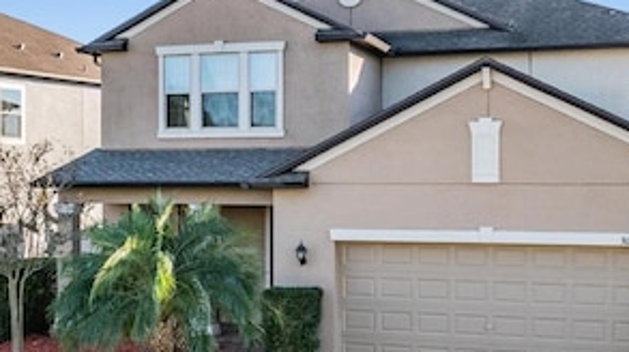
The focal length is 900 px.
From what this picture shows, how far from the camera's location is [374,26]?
20.4 meters

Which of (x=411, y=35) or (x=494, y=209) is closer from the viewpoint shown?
(x=494, y=209)

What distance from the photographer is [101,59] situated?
1897cm

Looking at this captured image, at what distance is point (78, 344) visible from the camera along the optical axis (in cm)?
1108

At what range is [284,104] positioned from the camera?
58.2 ft

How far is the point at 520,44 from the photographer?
1893 cm

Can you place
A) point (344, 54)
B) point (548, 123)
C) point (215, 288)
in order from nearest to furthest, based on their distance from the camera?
point (215, 288) < point (548, 123) < point (344, 54)

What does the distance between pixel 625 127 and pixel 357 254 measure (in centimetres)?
460

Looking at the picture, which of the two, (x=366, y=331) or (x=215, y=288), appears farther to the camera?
(x=366, y=331)

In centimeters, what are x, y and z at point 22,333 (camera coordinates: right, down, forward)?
(-517, 279, 1579)

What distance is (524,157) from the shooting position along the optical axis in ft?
45.0

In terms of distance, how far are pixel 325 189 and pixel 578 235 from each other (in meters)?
4.09

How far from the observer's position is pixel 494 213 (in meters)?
13.9

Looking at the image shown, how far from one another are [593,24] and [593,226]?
745 centimetres

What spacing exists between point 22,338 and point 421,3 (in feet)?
36.3

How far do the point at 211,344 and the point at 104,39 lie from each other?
9.37 meters

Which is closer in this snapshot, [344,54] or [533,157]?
[533,157]

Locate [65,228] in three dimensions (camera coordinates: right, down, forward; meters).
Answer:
(-5.00, 1.06, 18.09)

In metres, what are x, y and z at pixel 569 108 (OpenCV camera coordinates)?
(3.78, -0.99, 13.44)

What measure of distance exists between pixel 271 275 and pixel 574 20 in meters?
9.12

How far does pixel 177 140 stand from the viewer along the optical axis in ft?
60.0

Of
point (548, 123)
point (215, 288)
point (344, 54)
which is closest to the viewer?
point (215, 288)

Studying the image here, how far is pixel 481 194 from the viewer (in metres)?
14.0
